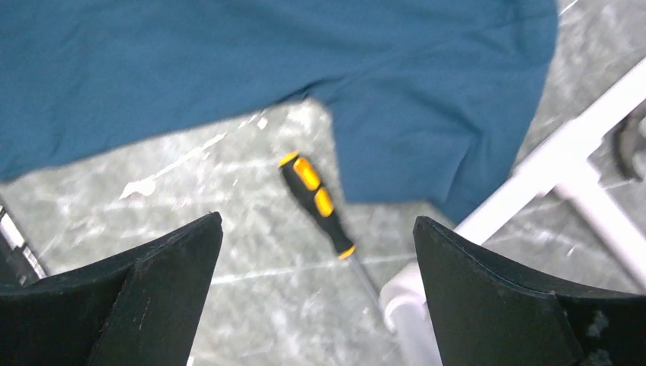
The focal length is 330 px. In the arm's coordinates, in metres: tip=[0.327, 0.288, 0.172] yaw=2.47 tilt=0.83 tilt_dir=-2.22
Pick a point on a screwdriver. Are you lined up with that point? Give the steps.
Screwdriver: pixel (303, 182)
Going straight down, the gripper lands at: (326, 196)
Gap right in the image ≈ -0.020 m
Gap up in the image ≈ 0.012 m
Image right, in the arm's axes = (cos(yaw), sin(yaw)) = (cos(2.47), sin(2.47)) = (-0.783, 0.622)
Image up, in the arm's axes = (-sin(yaw), cos(yaw)) = (-0.622, -0.783)
Move = gap right × image right + gap up × image up = -0.020 × (-0.783, 0.622) + 0.012 × (-0.622, -0.783) = (0.008, -0.022) m
Target = tip + move = (0.327, 0.288) + (0.008, -0.022) = (0.335, 0.266) m
Distance to move = √(0.008² + (-0.022)²) = 0.023 m
Lined up (within 0.02 m)? 0.023 ≥ 0.02, so no
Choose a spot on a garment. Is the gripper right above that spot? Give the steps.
Garment: pixel (126, 70)
Going straight down, the gripper lands at: (326, 196)
Gap right in the image ≈ -0.175 m
Gap up in the image ≈ 0.109 m
Image right, in the arm's axes = (cos(yaw), sin(yaw)) = (cos(2.47), sin(2.47)) = (-0.783, 0.622)
Image up, in the arm's axes = (-sin(yaw), cos(yaw)) = (-0.622, -0.783)
Move = gap right × image right + gap up × image up = -0.175 × (-0.783, 0.622) + 0.109 × (-0.622, -0.783) = (0.069, -0.194) m
Target = tip + move = (0.327, 0.288) + (0.069, -0.194) = (0.396, 0.094) m
Distance to move = √(0.069² + (-0.194)²) = 0.206 m
Lined up (within 0.02 m)? 0.206 ≥ 0.02, so no
